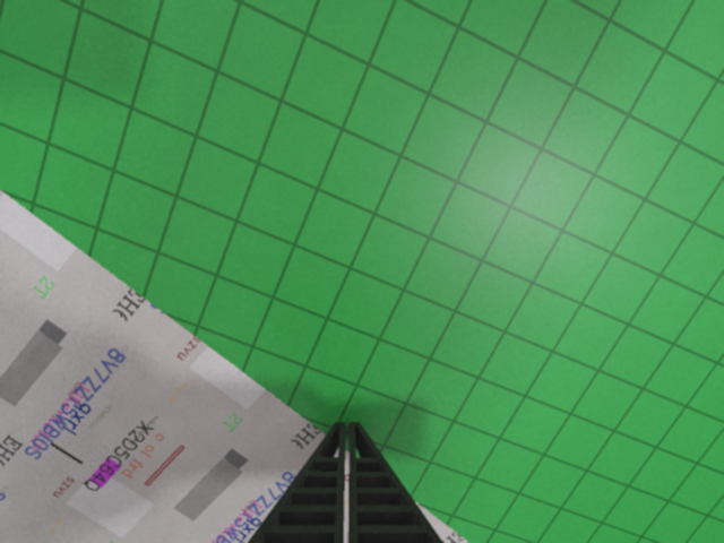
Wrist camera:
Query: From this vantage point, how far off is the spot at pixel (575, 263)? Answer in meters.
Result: Roughly 0.13 m
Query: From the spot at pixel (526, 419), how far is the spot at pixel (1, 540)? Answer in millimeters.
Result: Roughly 177 mm
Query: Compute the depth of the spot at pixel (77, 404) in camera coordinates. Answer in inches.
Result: Roughly 5 in
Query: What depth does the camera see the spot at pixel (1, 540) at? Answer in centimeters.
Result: Roughly 15 cm
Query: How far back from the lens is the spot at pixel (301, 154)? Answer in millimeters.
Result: Roughly 120 mm
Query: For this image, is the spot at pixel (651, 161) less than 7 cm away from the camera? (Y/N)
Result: N
